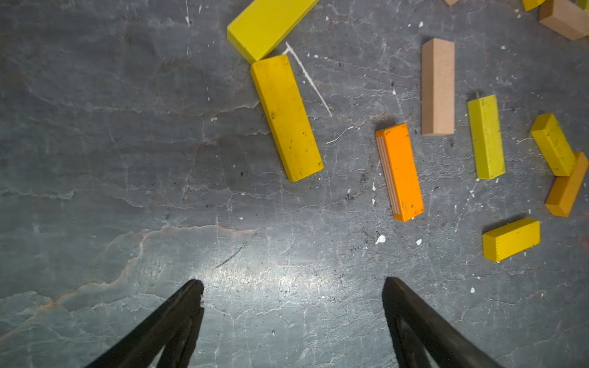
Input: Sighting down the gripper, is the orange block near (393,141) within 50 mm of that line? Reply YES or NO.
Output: NO
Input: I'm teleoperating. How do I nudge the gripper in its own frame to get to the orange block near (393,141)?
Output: 94 mm to the right, 28 mm up, 123 mm forward
